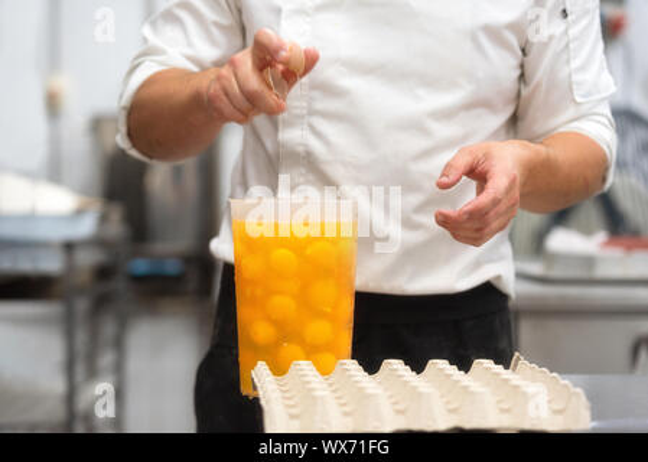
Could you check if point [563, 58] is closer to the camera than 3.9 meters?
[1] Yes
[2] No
1

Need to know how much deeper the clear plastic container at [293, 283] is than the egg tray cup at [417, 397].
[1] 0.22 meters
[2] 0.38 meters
1

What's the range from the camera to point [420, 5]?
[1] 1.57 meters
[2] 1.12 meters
1

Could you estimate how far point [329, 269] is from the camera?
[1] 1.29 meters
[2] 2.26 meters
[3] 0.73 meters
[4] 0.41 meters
1

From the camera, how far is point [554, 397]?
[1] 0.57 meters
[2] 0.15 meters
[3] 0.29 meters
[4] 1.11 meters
4

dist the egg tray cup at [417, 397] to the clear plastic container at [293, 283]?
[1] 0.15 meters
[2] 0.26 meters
2

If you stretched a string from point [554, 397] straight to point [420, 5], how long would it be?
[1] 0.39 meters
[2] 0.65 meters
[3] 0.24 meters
2

